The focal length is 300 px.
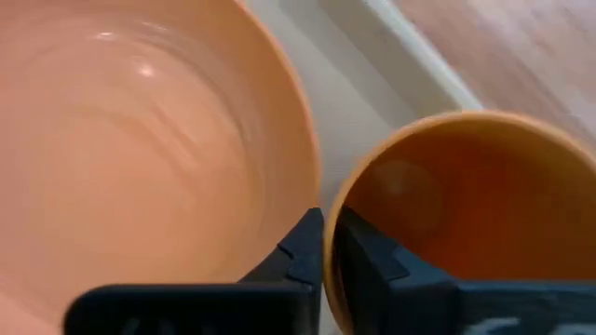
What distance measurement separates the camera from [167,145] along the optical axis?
0.576 ft

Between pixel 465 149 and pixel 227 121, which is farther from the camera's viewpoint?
pixel 227 121

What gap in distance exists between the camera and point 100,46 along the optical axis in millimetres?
174

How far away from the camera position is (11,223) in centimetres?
17.6

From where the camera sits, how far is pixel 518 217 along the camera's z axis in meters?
0.108

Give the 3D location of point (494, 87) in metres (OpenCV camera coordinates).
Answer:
(0.112, -0.049, 0.177)

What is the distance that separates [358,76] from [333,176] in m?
0.060

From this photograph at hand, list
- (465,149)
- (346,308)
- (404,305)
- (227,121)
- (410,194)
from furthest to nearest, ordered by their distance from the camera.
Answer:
(227,121)
(410,194)
(465,149)
(346,308)
(404,305)

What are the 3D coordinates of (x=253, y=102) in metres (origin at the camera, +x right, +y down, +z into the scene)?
(-0.028, -0.036, 0.165)

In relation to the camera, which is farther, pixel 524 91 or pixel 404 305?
pixel 524 91

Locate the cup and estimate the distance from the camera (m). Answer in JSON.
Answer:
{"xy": [457, 219], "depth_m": 0.136}

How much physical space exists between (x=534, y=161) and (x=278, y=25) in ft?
0.472

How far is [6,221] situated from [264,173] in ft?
0.509

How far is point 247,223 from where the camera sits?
17.3 centimetres

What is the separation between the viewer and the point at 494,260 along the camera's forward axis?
116mm

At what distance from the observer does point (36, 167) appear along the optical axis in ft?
0.580

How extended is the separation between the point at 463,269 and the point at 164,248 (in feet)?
0.518

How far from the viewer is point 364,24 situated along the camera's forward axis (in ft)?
0.549
